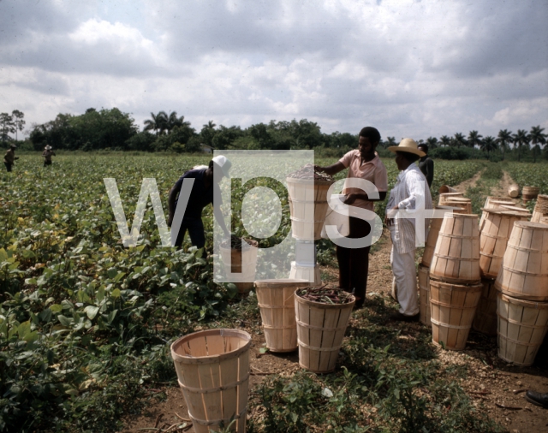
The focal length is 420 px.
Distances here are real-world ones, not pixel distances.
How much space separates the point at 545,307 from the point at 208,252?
3909mm

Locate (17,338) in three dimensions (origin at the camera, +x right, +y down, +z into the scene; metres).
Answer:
(-1.67, 0.79, 2.72)

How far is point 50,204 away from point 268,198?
4362mm

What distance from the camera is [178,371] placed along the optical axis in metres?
2.28

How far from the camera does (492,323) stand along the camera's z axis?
382 centimetres

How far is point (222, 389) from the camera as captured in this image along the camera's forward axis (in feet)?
7.41

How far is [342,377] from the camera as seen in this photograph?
9.63 ft

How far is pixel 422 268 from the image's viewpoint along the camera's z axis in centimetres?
413

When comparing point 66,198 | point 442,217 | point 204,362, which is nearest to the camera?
point 204,362

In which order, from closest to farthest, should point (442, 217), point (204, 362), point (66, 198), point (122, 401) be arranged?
1. point (204, 362)
2. point (122, 401)
3. point (442, 217)
4. point (66, 198)

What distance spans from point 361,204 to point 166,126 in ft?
222

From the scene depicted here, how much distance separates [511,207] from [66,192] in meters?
9.05

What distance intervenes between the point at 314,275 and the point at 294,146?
43698 millimetres

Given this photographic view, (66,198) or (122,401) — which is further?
(66,198)

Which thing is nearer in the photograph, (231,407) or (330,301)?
(231,407)

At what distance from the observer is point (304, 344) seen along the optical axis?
3209mm

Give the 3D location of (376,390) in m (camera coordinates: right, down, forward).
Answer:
(0.68, 1.16, 2.77)

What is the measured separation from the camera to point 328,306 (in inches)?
119

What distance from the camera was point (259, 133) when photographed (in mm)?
48000

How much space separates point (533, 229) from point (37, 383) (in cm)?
356

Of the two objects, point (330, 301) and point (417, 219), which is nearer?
point (330, 301)

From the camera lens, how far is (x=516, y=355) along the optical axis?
3.31 metres

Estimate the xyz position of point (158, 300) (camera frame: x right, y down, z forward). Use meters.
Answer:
(-1.11, 0.81, 4.03)
